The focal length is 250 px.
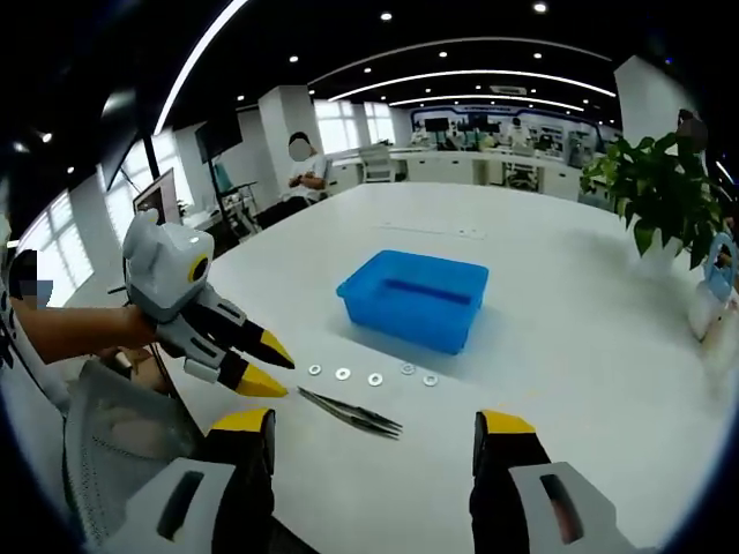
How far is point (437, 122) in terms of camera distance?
367.0 cm

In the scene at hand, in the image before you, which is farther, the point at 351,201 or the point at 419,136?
the point at 419,136

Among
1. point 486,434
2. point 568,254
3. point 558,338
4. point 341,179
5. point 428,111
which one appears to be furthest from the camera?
point 428,111

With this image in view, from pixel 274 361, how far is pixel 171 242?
147 millimetres

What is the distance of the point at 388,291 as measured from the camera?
372 millimetres

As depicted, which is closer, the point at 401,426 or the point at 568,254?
the point at 401,426

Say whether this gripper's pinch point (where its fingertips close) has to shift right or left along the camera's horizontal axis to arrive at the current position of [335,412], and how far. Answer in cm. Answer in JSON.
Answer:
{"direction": "left", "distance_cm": 4.2}

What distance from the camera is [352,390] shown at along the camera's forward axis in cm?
24.3

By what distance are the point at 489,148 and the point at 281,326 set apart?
16.521 ft

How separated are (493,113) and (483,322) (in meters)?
5.865

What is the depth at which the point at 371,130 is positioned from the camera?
4.937 meters

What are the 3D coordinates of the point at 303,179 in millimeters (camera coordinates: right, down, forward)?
(-642, -1052, 2017)

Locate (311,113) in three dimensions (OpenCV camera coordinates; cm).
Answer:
(-100.5, -293.8, 310.6)

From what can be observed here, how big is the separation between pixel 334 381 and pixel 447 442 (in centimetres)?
13.7

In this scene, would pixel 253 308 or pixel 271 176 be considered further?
pixel 271 176

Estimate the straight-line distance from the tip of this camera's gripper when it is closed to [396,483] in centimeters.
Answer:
10.1

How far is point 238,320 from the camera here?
210 mm

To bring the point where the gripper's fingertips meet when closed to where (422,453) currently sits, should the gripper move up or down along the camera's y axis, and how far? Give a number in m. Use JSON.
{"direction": "down", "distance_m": 0.076}

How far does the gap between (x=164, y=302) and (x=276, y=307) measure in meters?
0.255

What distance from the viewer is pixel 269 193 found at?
12.711ft

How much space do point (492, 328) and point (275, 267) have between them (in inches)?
17.89

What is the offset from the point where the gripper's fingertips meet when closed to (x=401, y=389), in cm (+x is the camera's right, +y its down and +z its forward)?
(2.5, 3.6, 11.0)

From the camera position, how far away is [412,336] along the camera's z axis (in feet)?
0.913

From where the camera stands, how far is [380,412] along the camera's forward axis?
21.8cm

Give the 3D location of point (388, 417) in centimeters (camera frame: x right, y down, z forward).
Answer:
(1.5, 11.8, 21.2)

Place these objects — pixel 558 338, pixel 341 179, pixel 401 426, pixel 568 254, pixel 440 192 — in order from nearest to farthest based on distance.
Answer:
pixel 401 426
pixel 558 338
pixel 568 254
pixel 440 192
pixel 341 179

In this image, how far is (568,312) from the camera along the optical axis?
270mm
